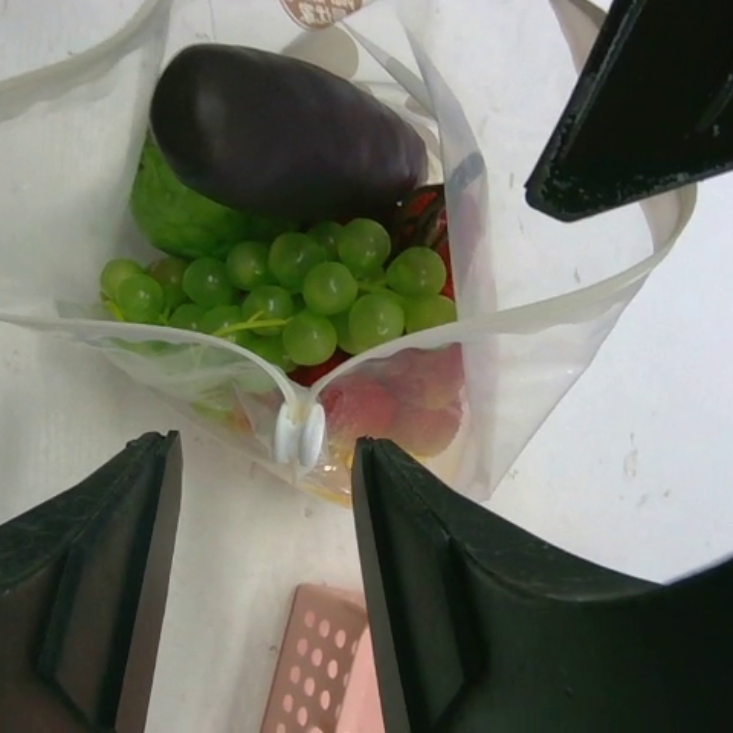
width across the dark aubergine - 4.7 centimeters
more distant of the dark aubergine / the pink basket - The pink basket
